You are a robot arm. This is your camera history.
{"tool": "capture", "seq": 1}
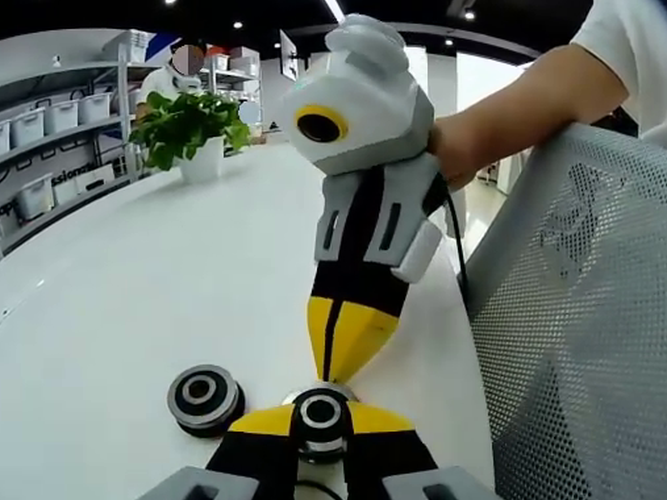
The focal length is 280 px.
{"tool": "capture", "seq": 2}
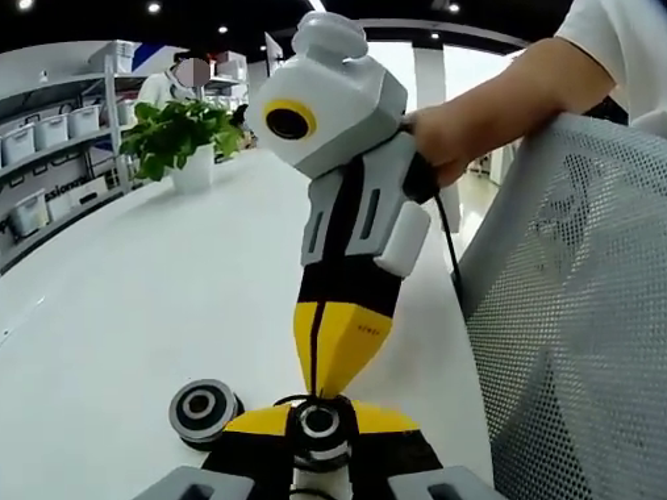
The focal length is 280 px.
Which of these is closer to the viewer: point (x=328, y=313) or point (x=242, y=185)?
point (x=328, y=313)
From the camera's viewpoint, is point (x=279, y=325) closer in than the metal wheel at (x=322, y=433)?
no
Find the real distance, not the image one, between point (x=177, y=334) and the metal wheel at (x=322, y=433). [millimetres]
approx. 157 mm
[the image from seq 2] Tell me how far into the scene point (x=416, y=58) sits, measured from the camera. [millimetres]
approx. 4572 mm
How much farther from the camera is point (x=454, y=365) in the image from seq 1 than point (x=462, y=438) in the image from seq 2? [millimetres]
46 mm
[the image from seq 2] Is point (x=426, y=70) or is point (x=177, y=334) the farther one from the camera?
point (x=426, y=70)
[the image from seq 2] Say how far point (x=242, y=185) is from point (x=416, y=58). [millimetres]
approx. 5768 mm
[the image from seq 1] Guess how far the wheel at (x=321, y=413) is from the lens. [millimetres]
approx. 116 mm
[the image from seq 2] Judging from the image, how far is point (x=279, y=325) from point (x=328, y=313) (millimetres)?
approx. 97 mm
